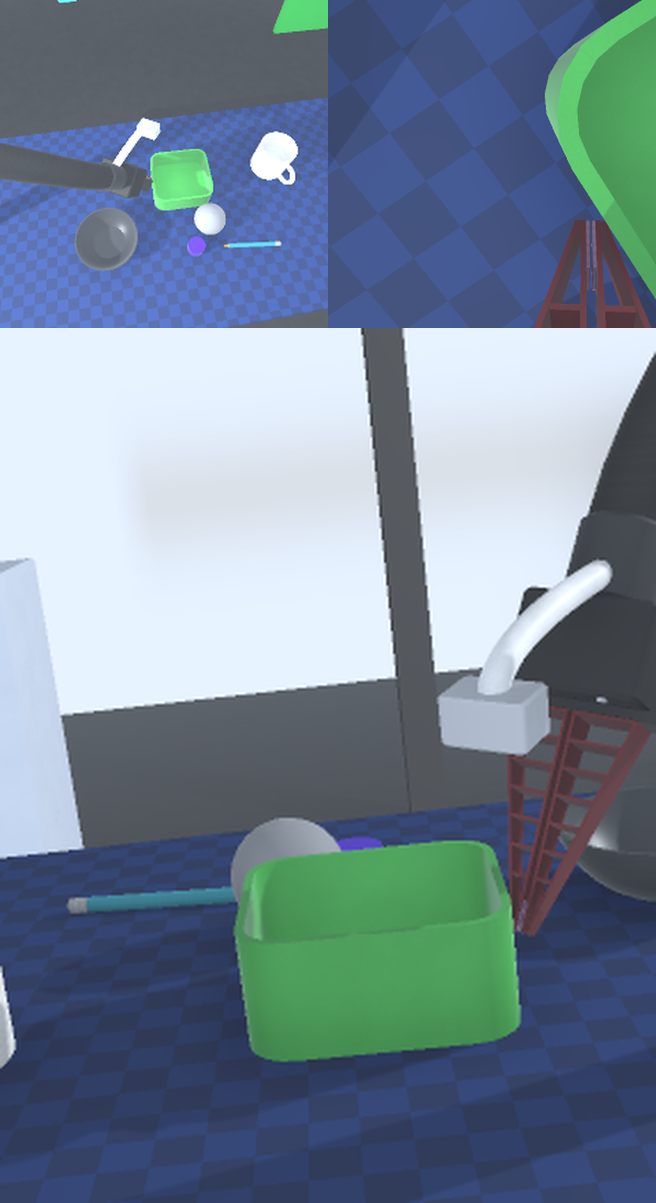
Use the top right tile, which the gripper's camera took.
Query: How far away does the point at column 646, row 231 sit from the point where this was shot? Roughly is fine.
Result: About 142 millimetres
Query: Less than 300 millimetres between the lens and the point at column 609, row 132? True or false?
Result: True
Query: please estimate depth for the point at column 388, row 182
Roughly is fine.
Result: About 150 millimetres
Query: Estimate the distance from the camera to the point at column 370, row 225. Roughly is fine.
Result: About 154 millimetres
